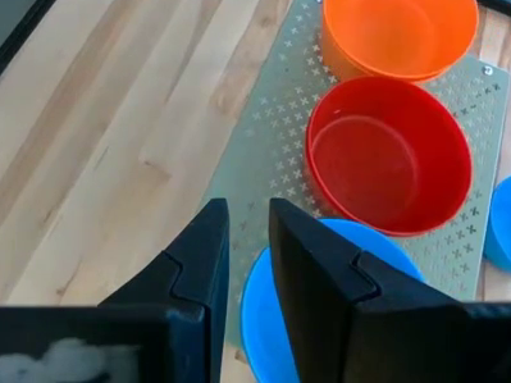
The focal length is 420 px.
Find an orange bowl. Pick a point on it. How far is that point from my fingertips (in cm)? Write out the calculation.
Where the fingertips would meet: pixel (258, 222), depth ≈ 10.9 cm
Orange bowl: pixel (401, 19), depth ≈ 35.7 cm
Forward = object depth − fingertip depth = 35.7 − 10.9 = 24.8 cm
Right of the fingertips ≈ 14.8 cm
Down from the fingertips ≈ -13.1 cm
Straight-line distance = √(forward² + right² + down²) = √(24.8² + 14.8² + (-13.1)²) = 31.7 cm
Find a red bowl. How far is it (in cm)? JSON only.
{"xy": [387, 144], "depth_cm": 33.6}
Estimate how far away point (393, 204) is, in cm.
31.9
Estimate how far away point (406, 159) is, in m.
0.333
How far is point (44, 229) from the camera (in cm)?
42.2
